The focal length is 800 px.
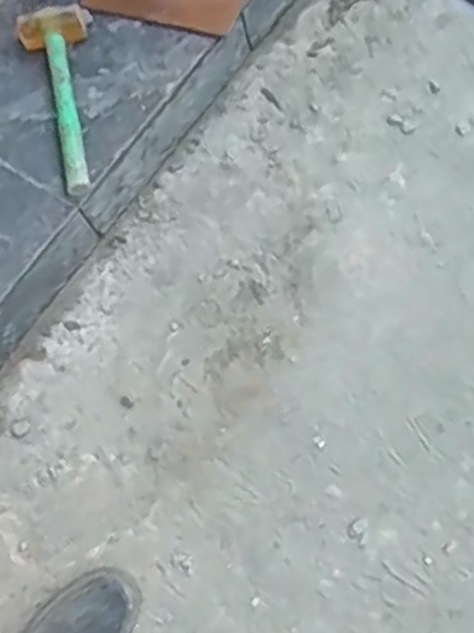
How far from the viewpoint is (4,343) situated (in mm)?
1159

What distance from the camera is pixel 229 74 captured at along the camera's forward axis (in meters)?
1.291

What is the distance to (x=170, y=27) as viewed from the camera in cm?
123.7

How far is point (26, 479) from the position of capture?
3.643 ft

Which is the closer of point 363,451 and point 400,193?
point 363,451

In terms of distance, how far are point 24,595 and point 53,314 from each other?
387 mm

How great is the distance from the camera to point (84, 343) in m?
1.167

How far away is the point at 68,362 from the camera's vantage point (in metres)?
1.164

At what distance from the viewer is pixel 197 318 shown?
115.7 cm

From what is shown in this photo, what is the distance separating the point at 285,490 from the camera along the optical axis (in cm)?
106.8

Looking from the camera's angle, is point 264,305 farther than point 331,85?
No

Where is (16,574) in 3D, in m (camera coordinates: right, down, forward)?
(-0.279, 0.328, 1.048)

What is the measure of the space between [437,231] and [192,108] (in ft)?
1.418

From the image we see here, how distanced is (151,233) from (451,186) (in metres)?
0.464

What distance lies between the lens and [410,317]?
3.685 ft

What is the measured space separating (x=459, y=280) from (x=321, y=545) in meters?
0.422

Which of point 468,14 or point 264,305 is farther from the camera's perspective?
point 468,14

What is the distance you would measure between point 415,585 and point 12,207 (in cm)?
75.3

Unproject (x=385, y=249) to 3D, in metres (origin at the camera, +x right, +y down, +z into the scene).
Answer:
(0.219, -0.100, 1.161)

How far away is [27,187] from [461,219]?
25.17 inches

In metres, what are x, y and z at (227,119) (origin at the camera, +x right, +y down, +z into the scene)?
(-0.016, -0.318, 1.275)
